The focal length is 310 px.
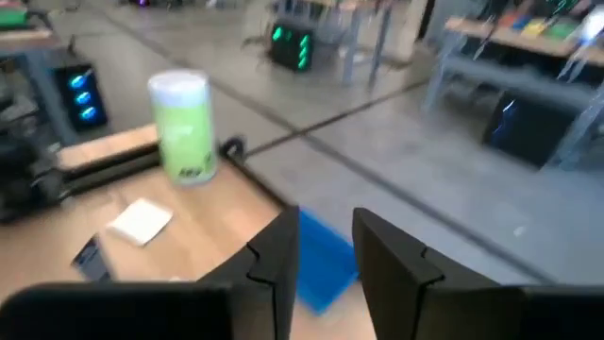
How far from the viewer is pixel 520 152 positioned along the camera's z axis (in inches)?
90.92

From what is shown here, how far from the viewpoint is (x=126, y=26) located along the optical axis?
4491 mm

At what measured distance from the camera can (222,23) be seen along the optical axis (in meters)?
5.056

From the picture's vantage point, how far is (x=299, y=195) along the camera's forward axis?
1.860 meters

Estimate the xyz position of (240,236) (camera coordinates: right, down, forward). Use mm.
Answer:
(-108, 122, 552)

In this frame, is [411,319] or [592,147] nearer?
[411,319]

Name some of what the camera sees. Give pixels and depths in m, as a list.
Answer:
- blue tray [321, 260]: 0.523 m
- big green bottle [185, 127]: 0.565 m

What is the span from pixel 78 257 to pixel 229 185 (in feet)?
1.042

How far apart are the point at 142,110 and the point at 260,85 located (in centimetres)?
118.0

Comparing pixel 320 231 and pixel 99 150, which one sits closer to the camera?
pixel 320 231

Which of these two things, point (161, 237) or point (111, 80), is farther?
point (111, 80)

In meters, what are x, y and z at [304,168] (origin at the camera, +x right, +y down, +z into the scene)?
(0.026, -0.001, 2.092)

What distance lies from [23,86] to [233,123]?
1306 millimetres

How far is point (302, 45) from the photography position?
340.4 cm

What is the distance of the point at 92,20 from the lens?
15.333 feet

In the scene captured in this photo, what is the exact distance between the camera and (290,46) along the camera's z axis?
11.452ft

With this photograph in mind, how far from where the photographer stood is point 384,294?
78 mm

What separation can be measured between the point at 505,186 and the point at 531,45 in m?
0.994
